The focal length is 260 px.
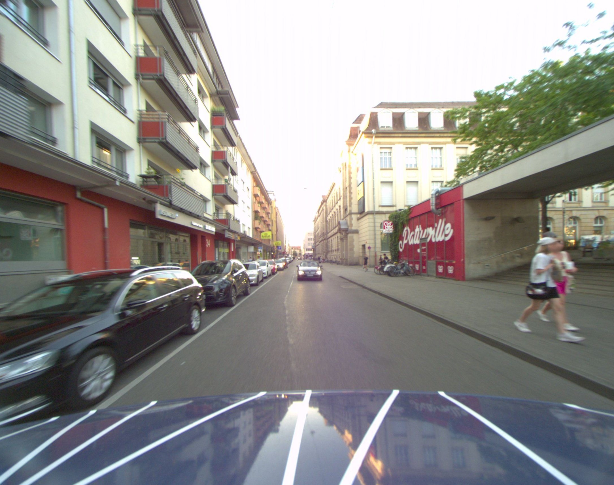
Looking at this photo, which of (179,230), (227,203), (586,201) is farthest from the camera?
(586,201)

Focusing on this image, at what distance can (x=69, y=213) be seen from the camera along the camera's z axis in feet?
26.7

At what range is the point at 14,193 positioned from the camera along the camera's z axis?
6580mm

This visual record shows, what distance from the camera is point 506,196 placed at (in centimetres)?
1322

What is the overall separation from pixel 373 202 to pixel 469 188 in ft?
69.5

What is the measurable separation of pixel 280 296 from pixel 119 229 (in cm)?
692

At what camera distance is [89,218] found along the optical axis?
8.86 metres

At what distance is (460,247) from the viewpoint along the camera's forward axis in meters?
13.3

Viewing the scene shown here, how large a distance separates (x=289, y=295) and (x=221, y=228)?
1131cm

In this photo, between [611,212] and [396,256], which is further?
[611,212]

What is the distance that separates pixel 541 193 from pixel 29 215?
20146mm

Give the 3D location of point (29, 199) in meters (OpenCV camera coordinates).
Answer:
(-7.30, -1.12, 6.96)

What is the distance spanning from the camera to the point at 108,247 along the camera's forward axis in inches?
380

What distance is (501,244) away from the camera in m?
13.1

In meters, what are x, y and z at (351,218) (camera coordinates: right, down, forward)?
(6.77, -3.48, 39.42)

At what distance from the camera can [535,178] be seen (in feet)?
30.9

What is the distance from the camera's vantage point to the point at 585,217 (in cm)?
3445

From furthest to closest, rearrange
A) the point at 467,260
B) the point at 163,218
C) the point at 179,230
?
the point at 179,230, the point at 467,260, the point at 163,218

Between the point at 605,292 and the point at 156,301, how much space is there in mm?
12530

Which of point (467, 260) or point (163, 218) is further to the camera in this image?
point (467, 260)

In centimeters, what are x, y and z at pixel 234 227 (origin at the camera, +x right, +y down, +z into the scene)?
(-634, -121, 2265)

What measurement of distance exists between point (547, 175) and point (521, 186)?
2.88 metres

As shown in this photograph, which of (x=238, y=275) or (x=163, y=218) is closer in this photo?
(x=238, y=275)
